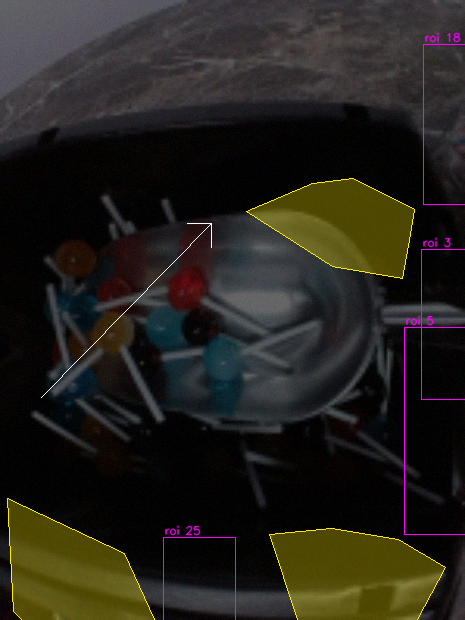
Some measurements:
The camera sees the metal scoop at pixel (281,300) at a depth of 111 millimetres.
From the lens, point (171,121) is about 75 millimetres away.
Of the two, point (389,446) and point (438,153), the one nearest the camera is point (389,446).
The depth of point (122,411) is 119 millimetres.
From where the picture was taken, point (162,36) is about 257 millimetres away.
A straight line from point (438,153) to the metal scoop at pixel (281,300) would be 155 millimetres long.
